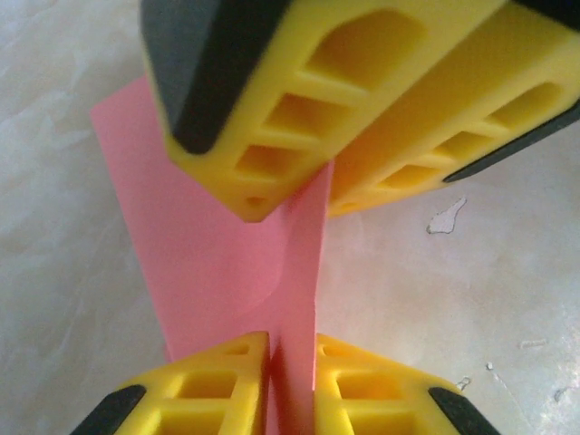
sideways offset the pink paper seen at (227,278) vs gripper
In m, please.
Left 0.020 m.

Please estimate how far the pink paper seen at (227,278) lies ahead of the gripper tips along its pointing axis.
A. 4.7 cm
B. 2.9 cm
B

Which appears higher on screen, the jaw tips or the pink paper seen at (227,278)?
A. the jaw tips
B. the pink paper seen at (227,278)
B

